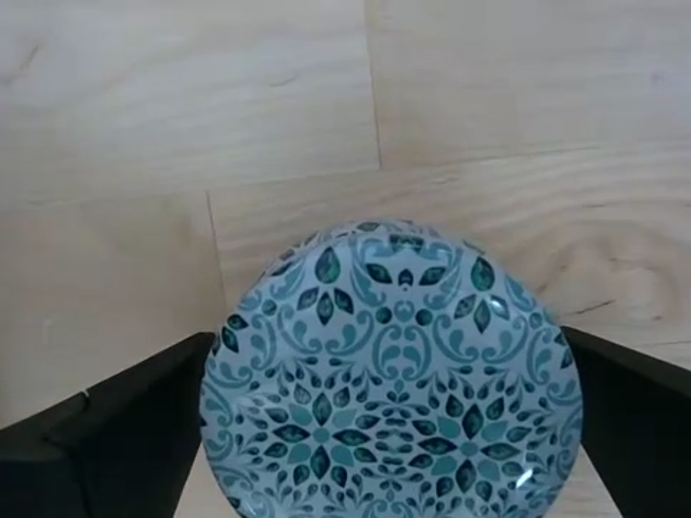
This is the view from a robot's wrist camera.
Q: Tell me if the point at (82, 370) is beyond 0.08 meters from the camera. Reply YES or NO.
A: YES
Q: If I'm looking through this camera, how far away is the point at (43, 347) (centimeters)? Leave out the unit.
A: 12.2
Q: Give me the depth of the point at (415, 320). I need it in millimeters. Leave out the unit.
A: 73
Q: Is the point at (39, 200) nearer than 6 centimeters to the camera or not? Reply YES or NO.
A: NO
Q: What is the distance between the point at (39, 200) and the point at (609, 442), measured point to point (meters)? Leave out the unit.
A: 0.137
